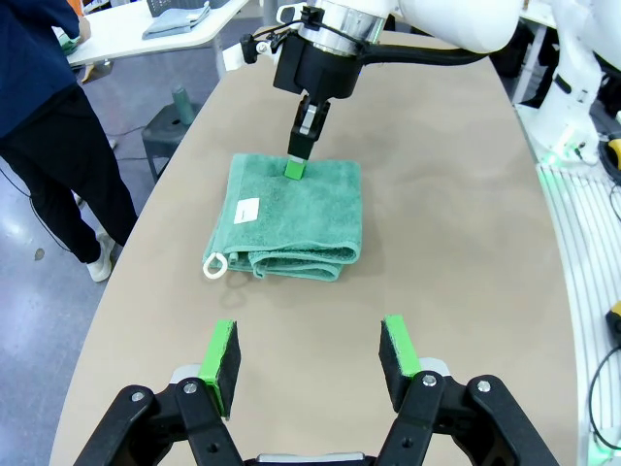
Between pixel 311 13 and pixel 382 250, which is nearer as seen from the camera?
pixel 311 13

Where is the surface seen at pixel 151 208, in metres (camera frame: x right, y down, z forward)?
(-0.226, -0.045, 0.473)

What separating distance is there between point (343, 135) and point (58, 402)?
1.497 metres

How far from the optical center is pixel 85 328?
1288mm

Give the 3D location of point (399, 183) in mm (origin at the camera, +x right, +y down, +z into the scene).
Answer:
(127, -80, 480)

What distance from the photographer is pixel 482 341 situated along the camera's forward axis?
347mm

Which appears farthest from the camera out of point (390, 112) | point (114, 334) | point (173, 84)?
point (173, 84)

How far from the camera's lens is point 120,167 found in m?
1.837

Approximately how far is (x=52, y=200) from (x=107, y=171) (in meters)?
0.290

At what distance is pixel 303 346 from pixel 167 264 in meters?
0.200

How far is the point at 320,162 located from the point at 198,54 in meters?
2.732

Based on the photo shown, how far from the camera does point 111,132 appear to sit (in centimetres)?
204.7

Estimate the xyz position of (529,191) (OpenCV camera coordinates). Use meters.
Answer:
(0.340, -0.074, 0.467)

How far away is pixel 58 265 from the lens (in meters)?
1.475

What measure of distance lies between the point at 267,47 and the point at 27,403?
66.60 inches

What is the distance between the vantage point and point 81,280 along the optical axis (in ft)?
4.673

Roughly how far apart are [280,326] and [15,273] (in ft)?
6.350

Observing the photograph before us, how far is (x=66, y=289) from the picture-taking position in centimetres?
139.5

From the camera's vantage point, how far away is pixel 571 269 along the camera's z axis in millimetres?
541

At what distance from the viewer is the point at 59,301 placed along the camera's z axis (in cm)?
136.1

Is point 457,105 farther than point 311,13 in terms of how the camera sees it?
Yes

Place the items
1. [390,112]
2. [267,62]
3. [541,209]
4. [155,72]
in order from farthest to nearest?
1. [155,72]
2. [267,62]
3. [390,112]
4. [541,209]

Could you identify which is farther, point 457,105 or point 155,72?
point 155,72
